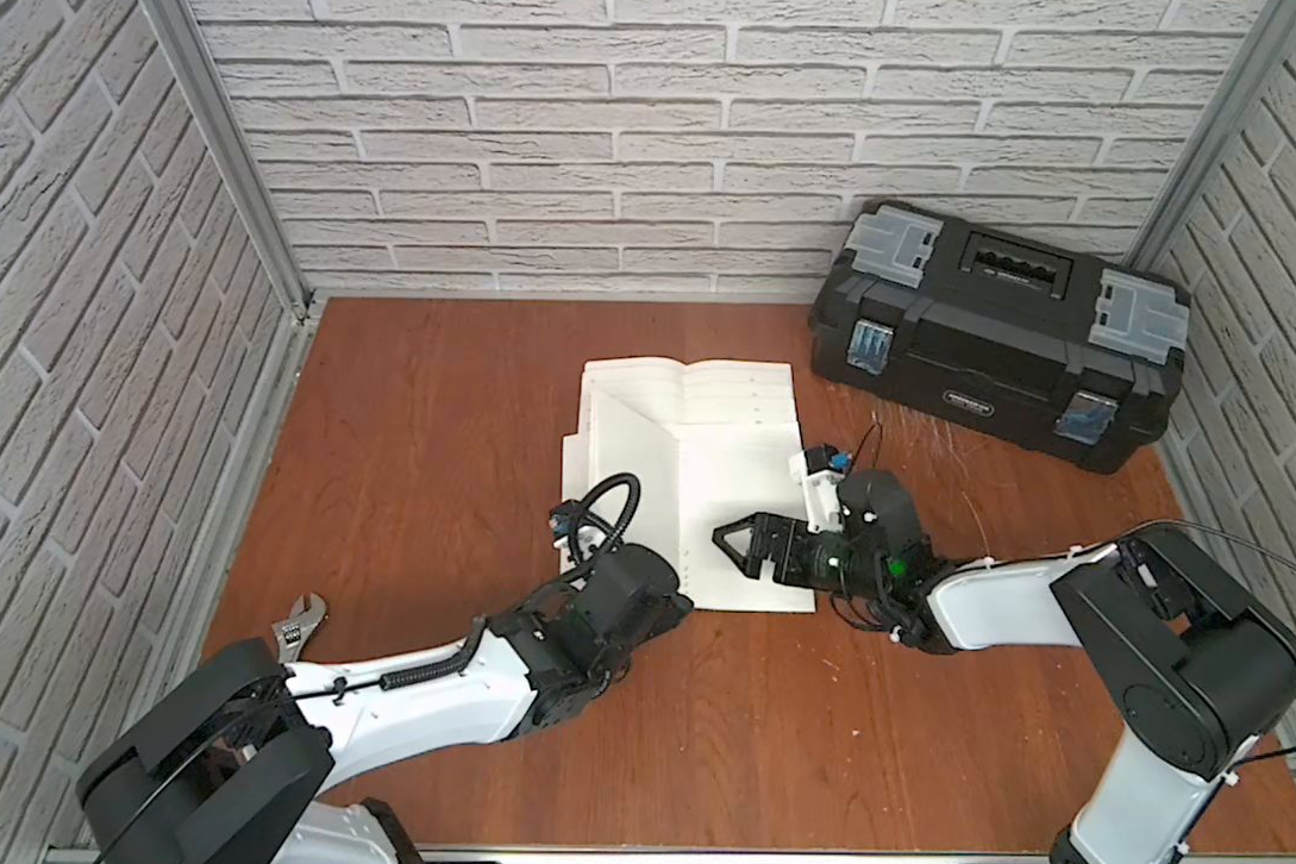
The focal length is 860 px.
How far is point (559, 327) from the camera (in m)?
1.205
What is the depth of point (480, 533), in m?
0.997
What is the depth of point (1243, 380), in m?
1.007
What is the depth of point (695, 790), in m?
0.825
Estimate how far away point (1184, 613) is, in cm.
55.6
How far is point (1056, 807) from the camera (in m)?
0.817
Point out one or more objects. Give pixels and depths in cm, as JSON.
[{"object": "black grey toolbox", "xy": [1064, 357], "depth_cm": 94.6}]
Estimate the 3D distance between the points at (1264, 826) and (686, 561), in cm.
59.9
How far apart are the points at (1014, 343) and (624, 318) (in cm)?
51.6
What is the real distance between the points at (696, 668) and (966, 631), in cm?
31.4
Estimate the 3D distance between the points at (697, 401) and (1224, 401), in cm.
63.6
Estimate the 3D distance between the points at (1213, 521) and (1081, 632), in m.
0.683
